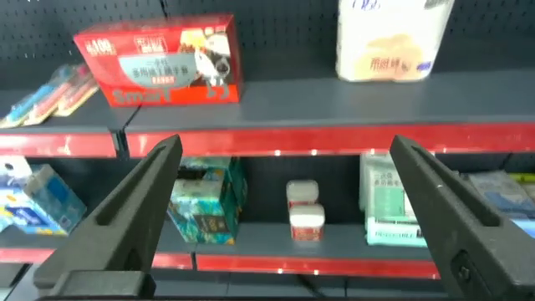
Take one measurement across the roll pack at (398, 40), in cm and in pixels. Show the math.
Physical size: about 15.7 cm
Opposite edges: (337, 40), (441, 40)
Apparent size = 441 - 337 = 104 px
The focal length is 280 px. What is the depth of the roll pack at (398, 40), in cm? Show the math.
Depth = focal length * physical size / apparent size = 280 * 15.7 / 104 = 42.3 cm
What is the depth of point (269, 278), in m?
0.962
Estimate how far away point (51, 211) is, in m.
0.821
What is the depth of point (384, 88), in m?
0.460
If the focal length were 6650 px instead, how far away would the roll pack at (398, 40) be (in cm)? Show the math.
Depth = focal length * physical size / apparent size = 6650 * 15.7 / 104 = 1003.9 cm
